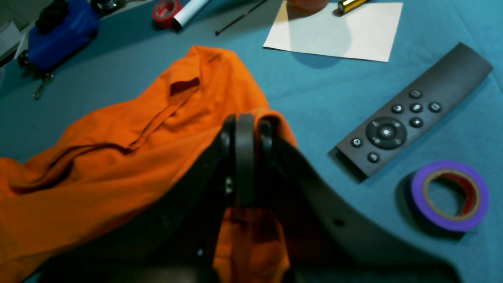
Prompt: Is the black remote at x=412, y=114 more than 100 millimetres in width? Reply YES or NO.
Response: NO

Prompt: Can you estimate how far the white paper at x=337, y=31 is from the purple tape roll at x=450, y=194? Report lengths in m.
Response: Roughly 0.196 metres in a straight line.

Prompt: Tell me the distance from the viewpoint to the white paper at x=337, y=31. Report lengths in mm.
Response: Roughly 247 millimetres.

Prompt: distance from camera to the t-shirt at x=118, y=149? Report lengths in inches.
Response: The camera is 9.8 inches from the t-shirt at x=118, y=149.

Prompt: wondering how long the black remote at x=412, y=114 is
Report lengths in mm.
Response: My estimate is 152 millimetres.

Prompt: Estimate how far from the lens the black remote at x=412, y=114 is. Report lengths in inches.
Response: I'd estimate 7.3 inches.

